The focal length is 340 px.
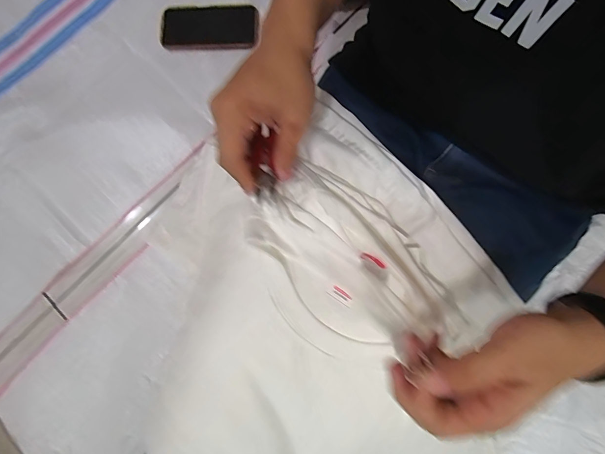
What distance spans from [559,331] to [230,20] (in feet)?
2.114

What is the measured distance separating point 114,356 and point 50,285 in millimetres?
151

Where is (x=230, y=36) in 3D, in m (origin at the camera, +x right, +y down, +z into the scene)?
(-0.123, -0.334, 0.594)

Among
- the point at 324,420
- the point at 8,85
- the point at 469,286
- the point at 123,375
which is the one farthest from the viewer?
the point at 8,85

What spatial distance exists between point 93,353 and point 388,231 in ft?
1.583

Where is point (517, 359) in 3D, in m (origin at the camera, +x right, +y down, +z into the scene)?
(0.137, 0.084, 0.206)

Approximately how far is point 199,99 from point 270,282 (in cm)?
39.5

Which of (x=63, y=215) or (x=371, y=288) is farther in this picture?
(x=63, y=215)

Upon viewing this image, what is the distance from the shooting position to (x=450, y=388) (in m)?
0.219

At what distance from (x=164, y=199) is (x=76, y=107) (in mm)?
217

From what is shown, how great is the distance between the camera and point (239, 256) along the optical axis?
0.344 metres

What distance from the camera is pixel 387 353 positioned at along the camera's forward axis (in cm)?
33.6

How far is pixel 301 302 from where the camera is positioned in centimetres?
34.2

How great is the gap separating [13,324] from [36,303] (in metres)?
0.039

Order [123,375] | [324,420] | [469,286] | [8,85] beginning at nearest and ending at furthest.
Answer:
[469,286] < [324,420] < [123,375] < [8,85]

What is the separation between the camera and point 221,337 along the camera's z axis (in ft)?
1.137

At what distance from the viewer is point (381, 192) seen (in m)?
0.331

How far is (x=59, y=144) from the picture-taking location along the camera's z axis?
57.6cm

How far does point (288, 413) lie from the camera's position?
35.5cm

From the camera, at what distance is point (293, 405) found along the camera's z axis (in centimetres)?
35.4

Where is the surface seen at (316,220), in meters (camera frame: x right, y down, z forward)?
(0.015, -0.006, 0.332)

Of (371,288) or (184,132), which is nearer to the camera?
(371,288)

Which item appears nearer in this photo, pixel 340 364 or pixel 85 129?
pixel 340 364
